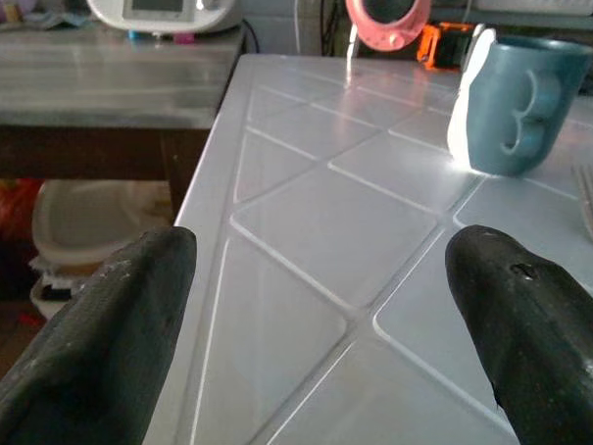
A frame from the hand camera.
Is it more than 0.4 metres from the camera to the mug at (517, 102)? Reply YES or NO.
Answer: NO
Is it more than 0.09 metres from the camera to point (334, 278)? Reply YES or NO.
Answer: YES
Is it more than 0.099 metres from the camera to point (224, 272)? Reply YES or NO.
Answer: YES
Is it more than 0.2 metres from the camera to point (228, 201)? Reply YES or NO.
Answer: YES
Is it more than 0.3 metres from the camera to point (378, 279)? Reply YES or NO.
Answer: NO
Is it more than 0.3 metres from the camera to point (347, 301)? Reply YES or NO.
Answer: NO
